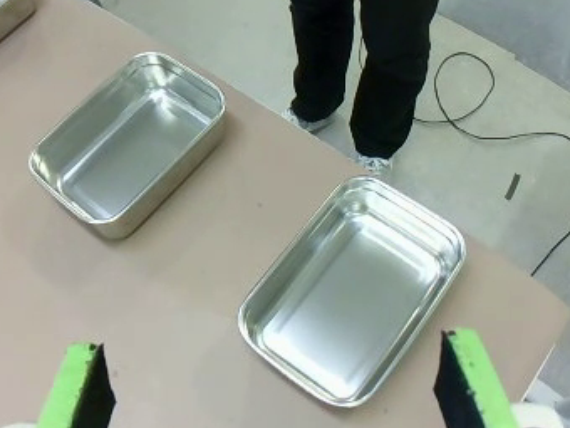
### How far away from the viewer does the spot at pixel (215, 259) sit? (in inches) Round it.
22 in.

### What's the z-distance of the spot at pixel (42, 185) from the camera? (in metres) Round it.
0.61 m.

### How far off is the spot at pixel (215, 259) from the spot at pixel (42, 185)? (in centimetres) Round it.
21 cm.

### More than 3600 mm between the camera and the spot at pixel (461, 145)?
Nope.

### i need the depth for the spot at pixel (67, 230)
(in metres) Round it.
0.58 m.

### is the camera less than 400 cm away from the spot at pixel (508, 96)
Yep.

